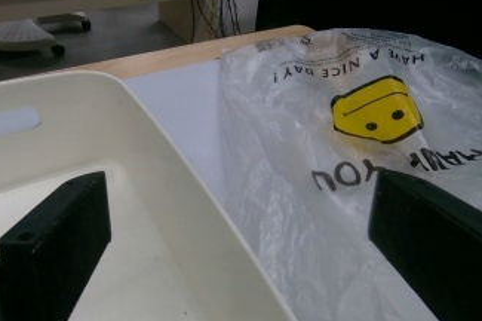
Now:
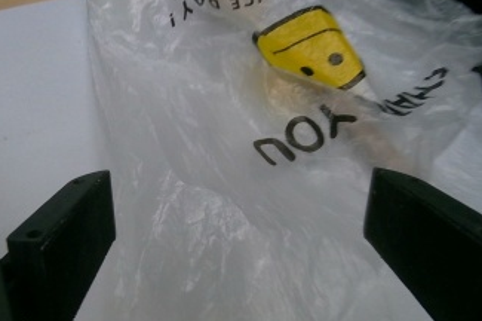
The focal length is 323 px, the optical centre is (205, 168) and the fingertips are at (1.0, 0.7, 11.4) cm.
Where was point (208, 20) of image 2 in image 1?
[302, 82]
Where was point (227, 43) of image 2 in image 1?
[313, 101]
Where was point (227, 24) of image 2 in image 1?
[316, 87]
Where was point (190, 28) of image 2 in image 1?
[287, 86]
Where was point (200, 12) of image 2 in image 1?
[298, 76]
